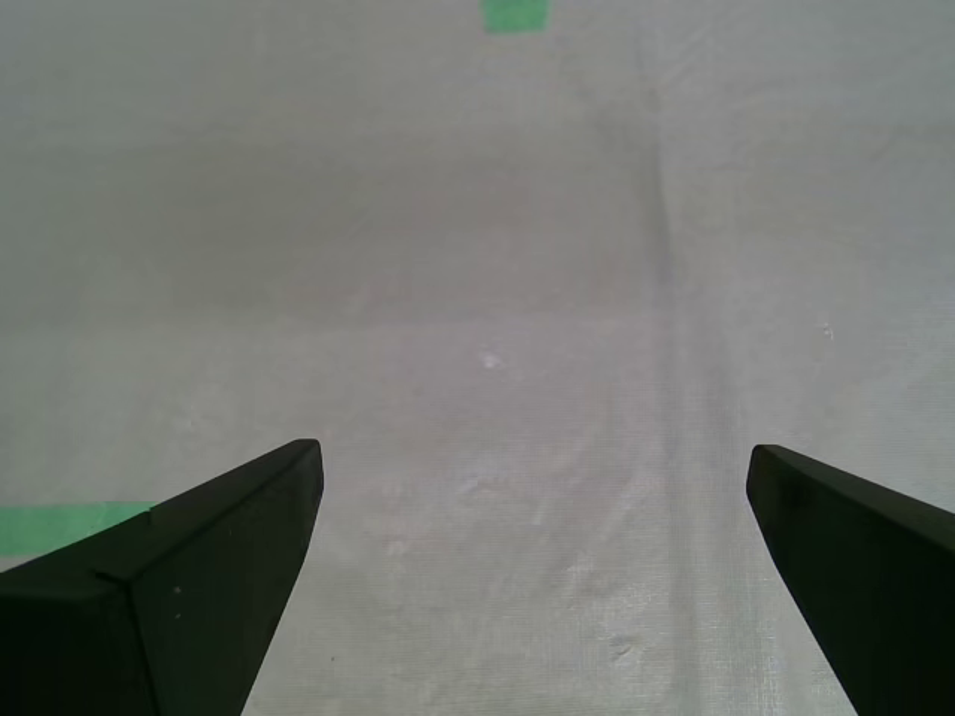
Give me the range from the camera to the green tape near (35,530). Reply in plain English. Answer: It's roughly 8.8 in from the lens.
